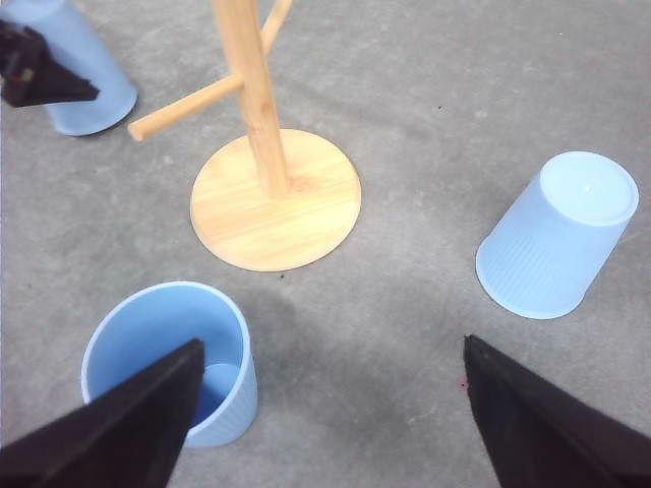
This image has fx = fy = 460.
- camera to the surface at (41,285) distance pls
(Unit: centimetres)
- about 37.5 centimetres
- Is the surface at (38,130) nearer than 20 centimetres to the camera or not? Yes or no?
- no
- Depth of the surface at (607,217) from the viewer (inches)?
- about 10.4 inches
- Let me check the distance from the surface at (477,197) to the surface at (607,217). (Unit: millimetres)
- about 146 millimetres
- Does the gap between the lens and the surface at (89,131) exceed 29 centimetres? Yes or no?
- yes
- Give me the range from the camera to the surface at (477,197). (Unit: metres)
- about 0.406 metres
